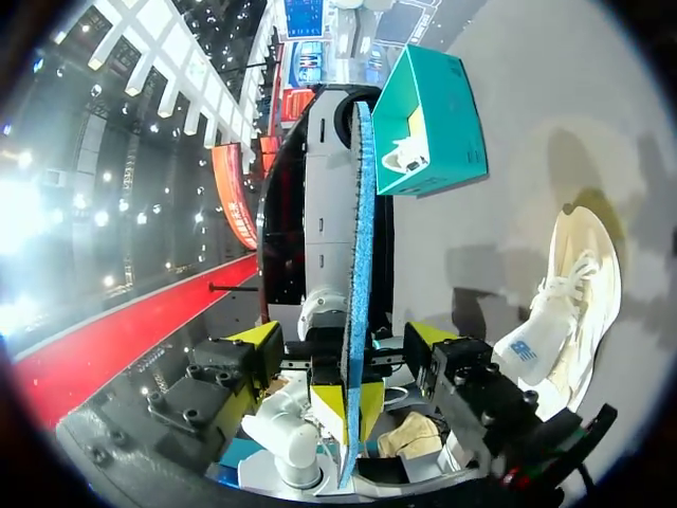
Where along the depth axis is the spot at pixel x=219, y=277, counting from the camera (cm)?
611.1 cm.
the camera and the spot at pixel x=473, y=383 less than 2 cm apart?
No.
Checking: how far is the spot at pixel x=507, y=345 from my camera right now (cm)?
14.5 cm.
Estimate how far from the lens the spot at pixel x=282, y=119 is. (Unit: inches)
222.5 in.
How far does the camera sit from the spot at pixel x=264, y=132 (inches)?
238.1 in.
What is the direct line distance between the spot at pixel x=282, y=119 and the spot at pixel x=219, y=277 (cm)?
512.3 cm.
